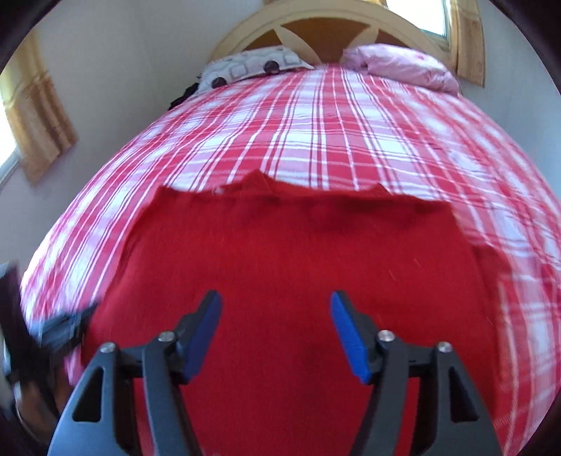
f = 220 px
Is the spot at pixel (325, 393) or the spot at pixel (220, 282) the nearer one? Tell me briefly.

the spot at pixel (325, 393)

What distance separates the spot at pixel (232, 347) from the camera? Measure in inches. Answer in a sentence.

That's 5.5 inches.

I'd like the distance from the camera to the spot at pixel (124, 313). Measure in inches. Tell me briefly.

Maybe 5.9 inches.

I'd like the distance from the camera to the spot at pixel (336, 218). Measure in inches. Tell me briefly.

7.6 inches from the camera.

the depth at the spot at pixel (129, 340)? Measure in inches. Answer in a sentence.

I'd say 5.4 inches.

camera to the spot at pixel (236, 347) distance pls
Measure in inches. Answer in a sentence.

The camera is 5.4 inches from the spot at pixel (236, 347).

